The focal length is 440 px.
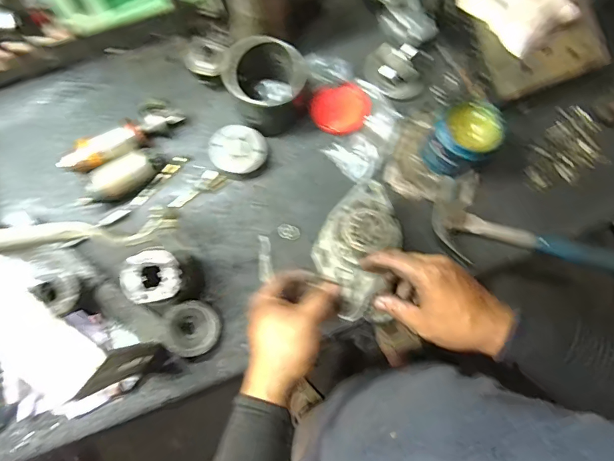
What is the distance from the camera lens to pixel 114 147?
0.673m

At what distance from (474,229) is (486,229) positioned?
0.83 inches

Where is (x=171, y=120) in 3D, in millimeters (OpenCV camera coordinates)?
(-218, -178, 704)

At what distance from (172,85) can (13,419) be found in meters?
0.558

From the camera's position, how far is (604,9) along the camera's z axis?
4.843ft

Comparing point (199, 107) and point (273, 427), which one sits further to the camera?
point (199, 107)

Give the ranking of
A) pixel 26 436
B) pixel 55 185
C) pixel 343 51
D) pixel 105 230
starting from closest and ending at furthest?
pixel 105 230 → pixel 26 436 → pixel 55 185 → pixel 343 51

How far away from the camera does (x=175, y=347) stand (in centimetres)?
63.3

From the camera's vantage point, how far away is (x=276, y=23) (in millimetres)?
646

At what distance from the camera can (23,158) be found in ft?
2.387

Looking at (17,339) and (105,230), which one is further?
(17,339)

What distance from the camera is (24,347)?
1.252 feet

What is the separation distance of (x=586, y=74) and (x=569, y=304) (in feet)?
3.585

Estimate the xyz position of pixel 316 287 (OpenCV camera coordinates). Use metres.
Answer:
(0.011, 0.064, 0.498)

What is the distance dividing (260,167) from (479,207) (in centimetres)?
36.6

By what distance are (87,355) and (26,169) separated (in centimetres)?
47.2

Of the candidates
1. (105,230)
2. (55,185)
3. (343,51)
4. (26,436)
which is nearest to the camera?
(105,230)

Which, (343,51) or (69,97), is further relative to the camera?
(343,51)

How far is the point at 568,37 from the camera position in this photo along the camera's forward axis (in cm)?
64.4

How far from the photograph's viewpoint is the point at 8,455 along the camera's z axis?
62.2 centimetres

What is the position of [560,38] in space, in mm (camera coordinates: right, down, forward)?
(378, -286, 643)

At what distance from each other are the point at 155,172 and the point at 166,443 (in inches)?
44.19

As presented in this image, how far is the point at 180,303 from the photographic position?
2.173ft
